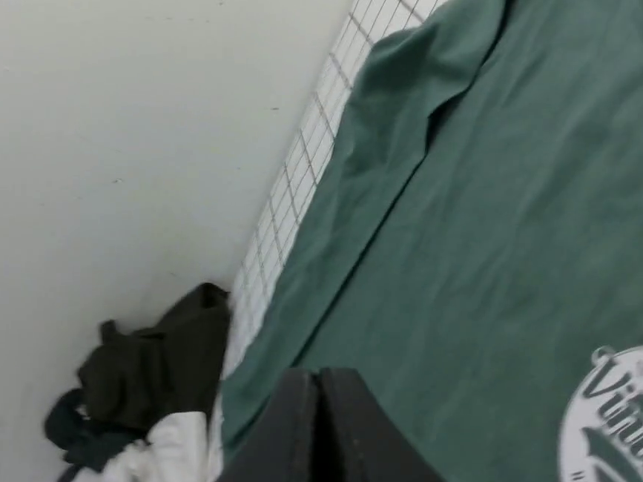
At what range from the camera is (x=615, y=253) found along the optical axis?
280 mm

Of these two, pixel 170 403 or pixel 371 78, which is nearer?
pixel 371 78

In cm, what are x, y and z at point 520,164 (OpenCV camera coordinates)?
(10.4, -4.0, 35.8)

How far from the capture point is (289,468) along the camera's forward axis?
0.08 m

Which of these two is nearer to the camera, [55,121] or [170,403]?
[55,121]

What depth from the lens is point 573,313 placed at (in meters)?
0.29

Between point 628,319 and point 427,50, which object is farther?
point 427,50

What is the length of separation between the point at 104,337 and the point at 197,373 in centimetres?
15.7

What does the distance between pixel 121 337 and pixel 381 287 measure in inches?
20.19

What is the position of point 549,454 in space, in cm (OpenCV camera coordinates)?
(9.5, 8.9, 28.5)

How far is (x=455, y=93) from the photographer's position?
43.7cm

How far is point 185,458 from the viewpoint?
0.80m

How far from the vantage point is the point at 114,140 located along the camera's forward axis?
2.478 feet

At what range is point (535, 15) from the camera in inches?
15.27

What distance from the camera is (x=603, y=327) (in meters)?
0.28

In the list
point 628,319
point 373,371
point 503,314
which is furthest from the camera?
point 373,371

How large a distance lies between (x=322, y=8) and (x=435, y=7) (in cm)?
22.8

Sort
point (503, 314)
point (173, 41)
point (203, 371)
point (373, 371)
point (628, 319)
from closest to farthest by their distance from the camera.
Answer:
point (628, 319) → point (503, 314) → point (373, 371) → point (173, 41) → point (203, 371)

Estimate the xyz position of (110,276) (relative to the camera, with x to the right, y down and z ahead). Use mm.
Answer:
(-272, 46, 857)

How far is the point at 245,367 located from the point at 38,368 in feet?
1.27

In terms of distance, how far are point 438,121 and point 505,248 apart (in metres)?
0.14

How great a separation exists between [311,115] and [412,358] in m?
0.40

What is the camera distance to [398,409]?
0.41m
